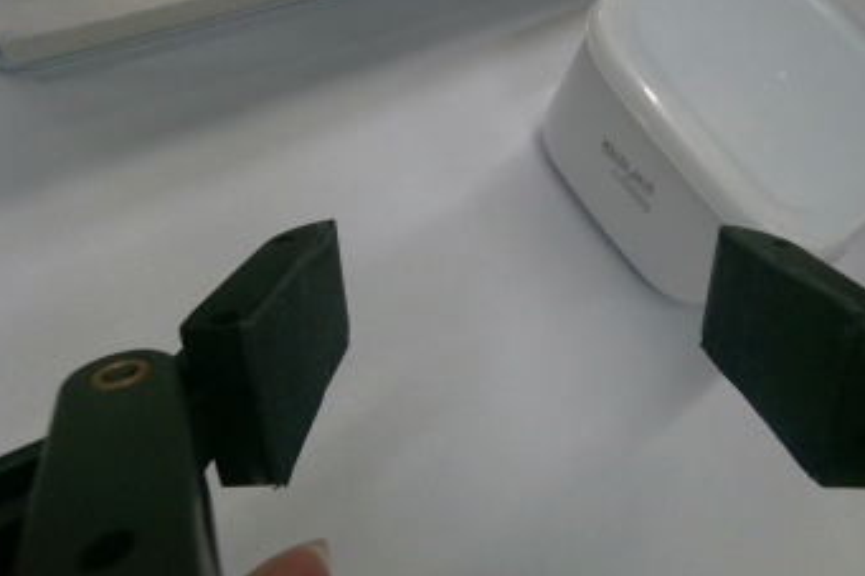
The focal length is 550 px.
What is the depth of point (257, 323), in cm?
7.3
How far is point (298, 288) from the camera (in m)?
0.085
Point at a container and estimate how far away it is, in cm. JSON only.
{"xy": [736, 115], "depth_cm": 17.5}
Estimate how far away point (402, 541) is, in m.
0.155
